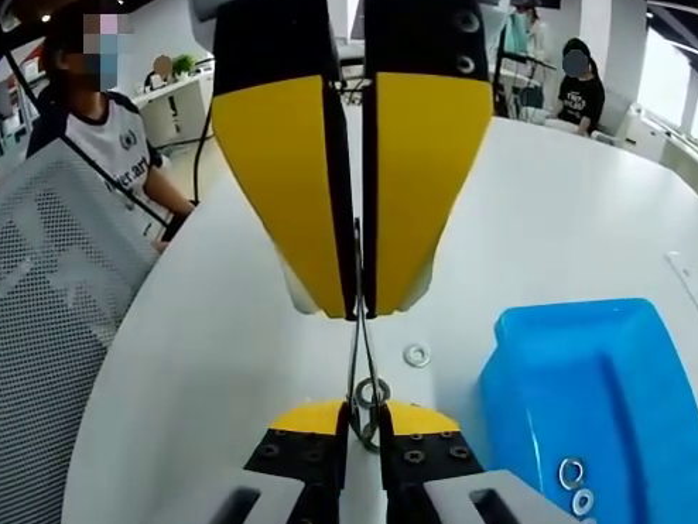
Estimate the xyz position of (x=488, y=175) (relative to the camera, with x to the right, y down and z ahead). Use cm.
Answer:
(16.9, -10.7, 32.8)

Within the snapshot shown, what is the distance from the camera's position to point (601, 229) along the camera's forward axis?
0.249 meters

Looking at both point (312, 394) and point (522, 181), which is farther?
point (522, 181)

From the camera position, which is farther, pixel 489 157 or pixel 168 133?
pixel 168 133

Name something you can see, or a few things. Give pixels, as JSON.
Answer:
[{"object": "thin metal tweezers", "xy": [361, 348]}]

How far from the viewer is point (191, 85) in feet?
8.103

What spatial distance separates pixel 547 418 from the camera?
0.402ft

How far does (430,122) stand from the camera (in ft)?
0.146

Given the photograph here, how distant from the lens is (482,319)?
0.180 metres

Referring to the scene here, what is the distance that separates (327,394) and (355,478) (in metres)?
0.049

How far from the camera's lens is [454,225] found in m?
0.256

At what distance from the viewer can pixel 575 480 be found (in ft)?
0.296

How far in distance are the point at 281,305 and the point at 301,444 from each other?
5.15 inches

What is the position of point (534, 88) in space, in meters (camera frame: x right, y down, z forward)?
(1.370, -1.328, 1.650)

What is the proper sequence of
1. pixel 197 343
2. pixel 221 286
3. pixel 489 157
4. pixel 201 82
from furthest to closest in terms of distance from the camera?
pixel 201 82
pixel 489 157
pixel 221 286
pixel 197 343

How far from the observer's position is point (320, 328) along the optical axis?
0.601 ft

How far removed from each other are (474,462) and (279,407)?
0.372 ft

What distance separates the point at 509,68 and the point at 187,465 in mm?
2386
